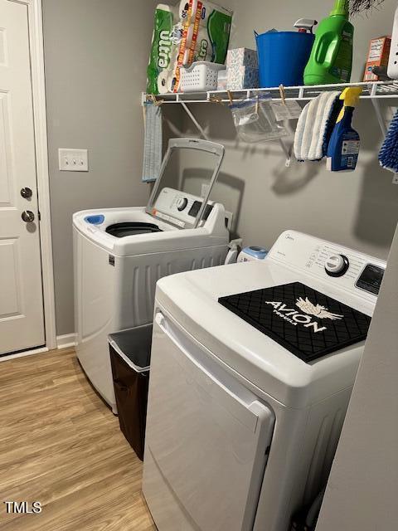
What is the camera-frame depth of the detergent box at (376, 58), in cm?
122.9
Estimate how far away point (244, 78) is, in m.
1.645
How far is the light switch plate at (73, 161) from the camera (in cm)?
224.4
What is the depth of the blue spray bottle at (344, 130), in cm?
124.4
